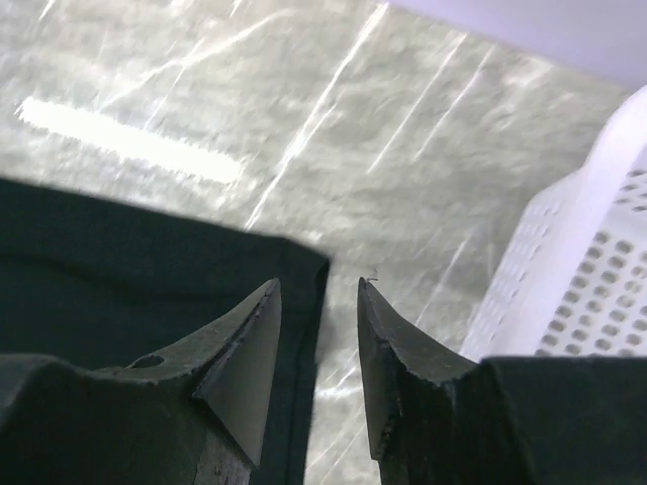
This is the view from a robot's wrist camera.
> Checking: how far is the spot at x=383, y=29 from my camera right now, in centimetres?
Roughly 21.3 cm
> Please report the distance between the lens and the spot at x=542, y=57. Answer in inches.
Roughly 8.5 in
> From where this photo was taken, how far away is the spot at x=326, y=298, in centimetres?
Roughly 23.3 cm
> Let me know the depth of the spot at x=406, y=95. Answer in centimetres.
Roughly 21.8 cm
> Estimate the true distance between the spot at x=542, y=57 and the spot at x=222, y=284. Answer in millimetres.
Roughly 220 mm
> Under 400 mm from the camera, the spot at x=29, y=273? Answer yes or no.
Yes
